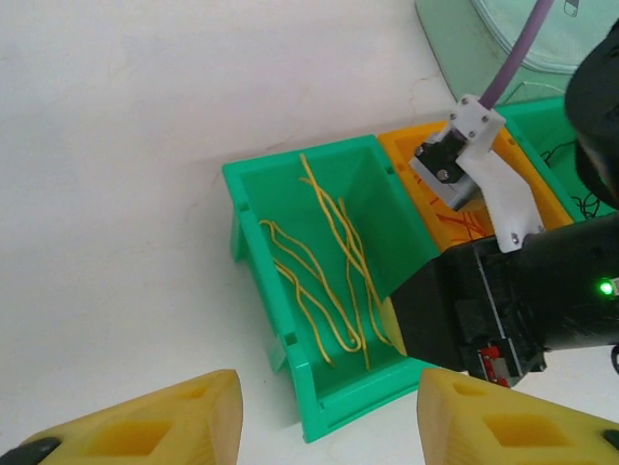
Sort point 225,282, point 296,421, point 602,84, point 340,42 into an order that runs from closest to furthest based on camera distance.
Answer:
point 602,84 < point 296,421 < point 225,282 < point 340,42

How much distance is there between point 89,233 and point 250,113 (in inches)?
7.08

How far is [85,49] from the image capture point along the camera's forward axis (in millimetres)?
406

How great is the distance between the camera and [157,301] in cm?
31.1

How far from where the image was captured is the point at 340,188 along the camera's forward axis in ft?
1.15

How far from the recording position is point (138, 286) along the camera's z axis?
314 millimetres

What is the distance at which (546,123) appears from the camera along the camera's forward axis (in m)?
0.40

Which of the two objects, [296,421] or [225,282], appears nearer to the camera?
[296,421]

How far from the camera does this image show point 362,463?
287mm

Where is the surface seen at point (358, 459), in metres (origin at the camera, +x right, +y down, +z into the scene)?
(0.033, 0.155, 0.287)

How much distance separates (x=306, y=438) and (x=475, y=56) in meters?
0.40

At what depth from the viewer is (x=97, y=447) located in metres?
0.06

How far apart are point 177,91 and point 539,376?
40.6 centimetres

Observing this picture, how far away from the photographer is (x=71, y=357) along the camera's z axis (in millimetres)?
284

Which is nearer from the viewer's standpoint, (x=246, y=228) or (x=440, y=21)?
(x=246, y=228)

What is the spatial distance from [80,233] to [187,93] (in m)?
0.17

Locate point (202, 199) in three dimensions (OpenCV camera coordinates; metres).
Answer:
(-0.089, -0.027, 0.356)

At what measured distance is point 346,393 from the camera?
262 mm

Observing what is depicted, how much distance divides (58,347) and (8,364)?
1.15 inches

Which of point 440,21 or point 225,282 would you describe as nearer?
point 225,282

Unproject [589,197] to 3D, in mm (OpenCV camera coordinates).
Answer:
(276, -35, 407)

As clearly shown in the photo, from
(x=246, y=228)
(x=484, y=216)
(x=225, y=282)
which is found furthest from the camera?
(x=484, y=216)

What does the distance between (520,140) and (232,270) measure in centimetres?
26.1
